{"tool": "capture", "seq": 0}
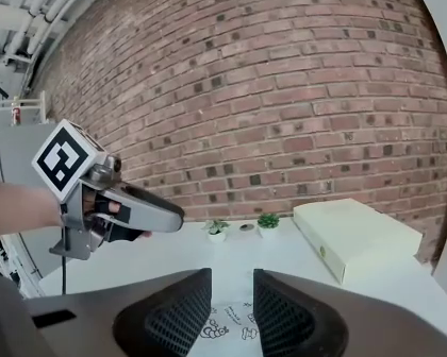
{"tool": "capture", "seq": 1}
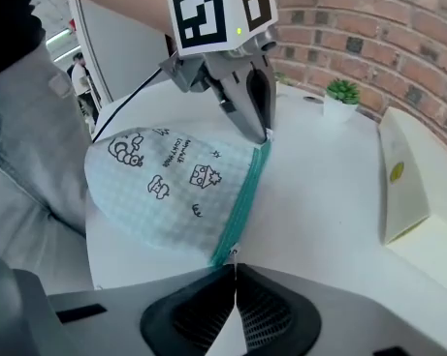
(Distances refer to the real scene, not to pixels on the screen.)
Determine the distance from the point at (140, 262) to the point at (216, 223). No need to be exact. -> approximately 8 centimeters
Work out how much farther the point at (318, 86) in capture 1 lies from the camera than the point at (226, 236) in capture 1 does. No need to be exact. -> approximately 25 centimeters
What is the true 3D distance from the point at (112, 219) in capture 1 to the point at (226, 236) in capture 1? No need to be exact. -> approximately 11 centimeters
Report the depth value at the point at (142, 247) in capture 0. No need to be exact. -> approximately 58 centimeters
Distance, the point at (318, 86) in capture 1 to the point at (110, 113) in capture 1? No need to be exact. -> approximately 70 centimeters
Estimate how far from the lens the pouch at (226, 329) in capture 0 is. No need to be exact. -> approximately 18 centimeters
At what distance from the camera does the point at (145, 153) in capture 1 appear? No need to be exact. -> approximately 13 centimeters
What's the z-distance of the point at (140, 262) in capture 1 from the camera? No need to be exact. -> approximately 11 centimeters
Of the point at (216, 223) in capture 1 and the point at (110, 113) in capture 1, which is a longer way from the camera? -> the point at (110, 113) in capture 1
